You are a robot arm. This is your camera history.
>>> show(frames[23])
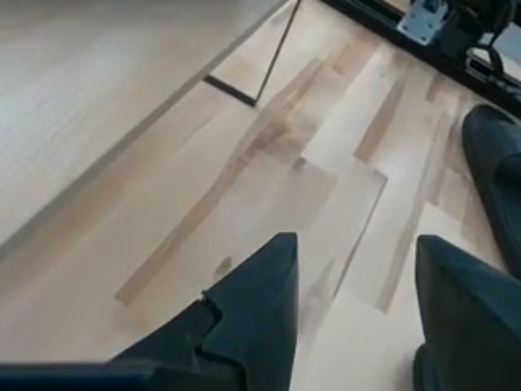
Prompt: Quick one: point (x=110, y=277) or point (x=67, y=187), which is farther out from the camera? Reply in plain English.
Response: Comparing how far point (x=67, y=187) and point (x=110, y=277) are from the camera, the farther is point (x=110, y=277).

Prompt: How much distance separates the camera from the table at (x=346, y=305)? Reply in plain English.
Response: The picture puts the table at (x=346, y=305) at a depth of 368 millimeters.

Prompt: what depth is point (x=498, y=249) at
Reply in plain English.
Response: Point (x=498, y=249) sits 455 millimeters from the camera.

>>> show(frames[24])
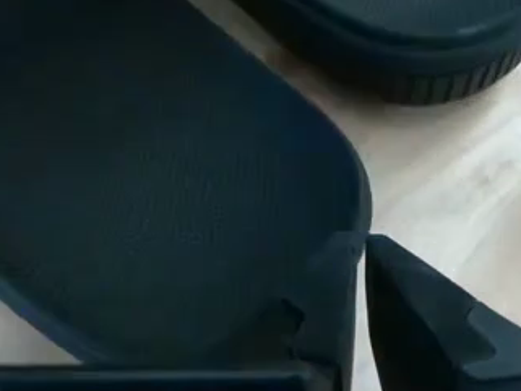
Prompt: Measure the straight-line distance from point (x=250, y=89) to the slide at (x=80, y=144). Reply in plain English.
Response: The distance from point (x=250, y=89) to the slide at (x=80, y=144) is 44 millimeters.

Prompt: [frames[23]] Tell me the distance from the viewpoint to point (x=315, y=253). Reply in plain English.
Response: The camera sees point (x=315, y=253) at a depth of 387 millimeters.

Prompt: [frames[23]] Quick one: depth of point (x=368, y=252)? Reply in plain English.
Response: The estimated depth of point (x=368, y=252) from the camera is 401 millimeters.

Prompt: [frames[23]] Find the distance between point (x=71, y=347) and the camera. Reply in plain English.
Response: The estimated depth of point (x=71, y=347) from the camera is 303 millimeters.

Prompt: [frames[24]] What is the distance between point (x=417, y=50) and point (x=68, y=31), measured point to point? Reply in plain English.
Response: Between point (x=417, y=50) and point (x=68, y=31), the distance is 96 millimeters.

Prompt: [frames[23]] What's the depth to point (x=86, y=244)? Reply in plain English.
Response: Point (x=86, y=244) lies at roughly 340 millimeters from the camera.

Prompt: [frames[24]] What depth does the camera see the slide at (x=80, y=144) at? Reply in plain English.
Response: Looking through the camera, the slide at (x=80, y=144) is about 130 millimeters away.

